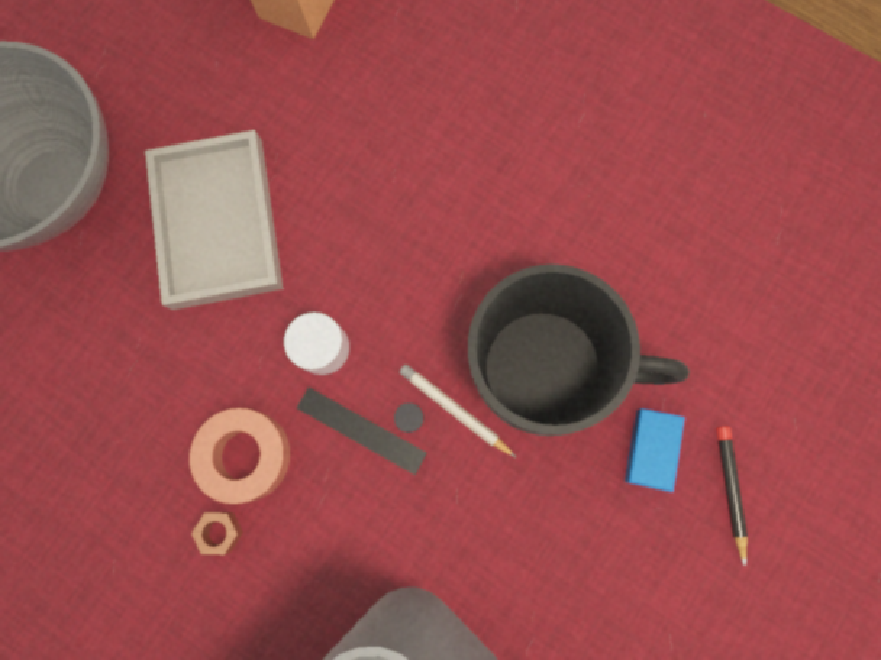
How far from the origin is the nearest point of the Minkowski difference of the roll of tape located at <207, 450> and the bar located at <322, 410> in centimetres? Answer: About 1.6 cm
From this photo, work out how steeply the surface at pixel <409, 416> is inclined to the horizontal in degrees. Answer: About 0 degrees
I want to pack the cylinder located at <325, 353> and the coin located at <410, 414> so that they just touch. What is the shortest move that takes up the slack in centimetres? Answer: About 4.9 cm
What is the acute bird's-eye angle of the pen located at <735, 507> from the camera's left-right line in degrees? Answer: About 85 degrees
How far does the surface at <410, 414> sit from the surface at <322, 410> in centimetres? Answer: About 6.0 cm
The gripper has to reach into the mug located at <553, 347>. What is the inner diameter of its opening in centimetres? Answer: About 8.8 cm
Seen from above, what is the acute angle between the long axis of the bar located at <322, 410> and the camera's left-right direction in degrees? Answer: About 29 degrees
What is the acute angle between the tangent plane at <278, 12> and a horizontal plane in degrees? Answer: About 90 degrees
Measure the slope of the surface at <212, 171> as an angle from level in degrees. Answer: About 0 degrees
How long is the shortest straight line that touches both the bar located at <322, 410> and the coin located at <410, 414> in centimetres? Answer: About 0.4 cm
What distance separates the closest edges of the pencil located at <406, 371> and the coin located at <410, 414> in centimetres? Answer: About 1.0 cm
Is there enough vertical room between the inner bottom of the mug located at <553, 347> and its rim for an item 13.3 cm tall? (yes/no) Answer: No
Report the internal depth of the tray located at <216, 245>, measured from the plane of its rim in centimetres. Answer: About 1.2 cm
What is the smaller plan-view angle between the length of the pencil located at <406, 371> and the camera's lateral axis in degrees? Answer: About 38 degrees
